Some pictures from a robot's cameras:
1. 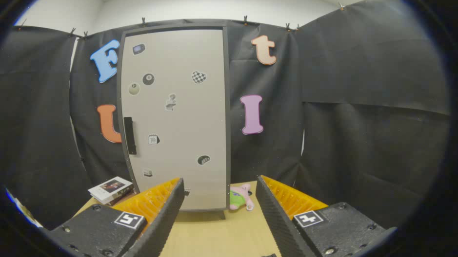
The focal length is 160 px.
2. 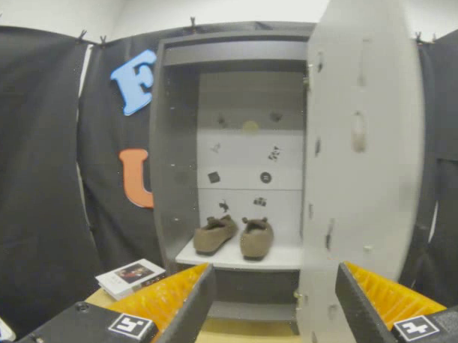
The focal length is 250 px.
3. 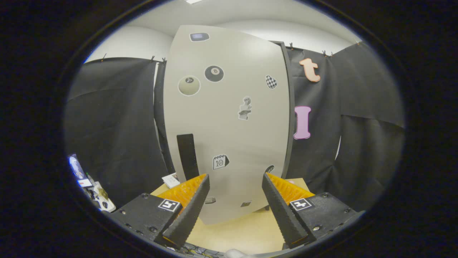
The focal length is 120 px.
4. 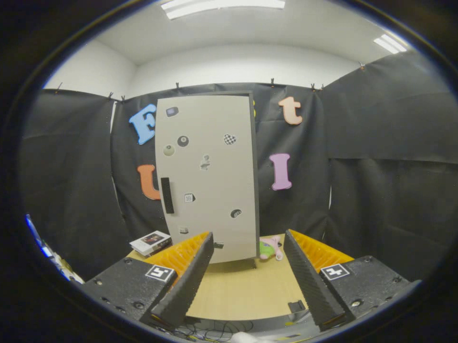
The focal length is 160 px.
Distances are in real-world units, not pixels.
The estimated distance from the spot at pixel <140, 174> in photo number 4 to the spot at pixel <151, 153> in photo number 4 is 25.8 cm.
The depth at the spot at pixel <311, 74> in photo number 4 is 120.8 cm.
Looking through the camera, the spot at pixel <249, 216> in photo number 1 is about 72.7 cm away.
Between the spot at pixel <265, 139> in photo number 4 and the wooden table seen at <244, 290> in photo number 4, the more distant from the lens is the spot at pixel <265, 139> in photo number 4.
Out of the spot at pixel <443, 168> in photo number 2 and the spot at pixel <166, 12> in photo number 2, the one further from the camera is the spot at pixel <166, 12> in photo number 2.
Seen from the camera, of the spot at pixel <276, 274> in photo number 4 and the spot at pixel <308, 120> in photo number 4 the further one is the spot at pixel <308, 120> in photo number 4.
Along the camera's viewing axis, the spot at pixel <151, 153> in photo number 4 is 133.1 cm out.
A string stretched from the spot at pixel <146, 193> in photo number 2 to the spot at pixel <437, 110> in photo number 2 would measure 173.6 cm.
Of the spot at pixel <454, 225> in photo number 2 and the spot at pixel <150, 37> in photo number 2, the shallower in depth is the spot at pixel <454, 225> in photo number 2.
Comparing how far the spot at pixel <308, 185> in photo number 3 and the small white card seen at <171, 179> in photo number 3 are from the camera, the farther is the spot at pixel <308, 185> in photo number 3.
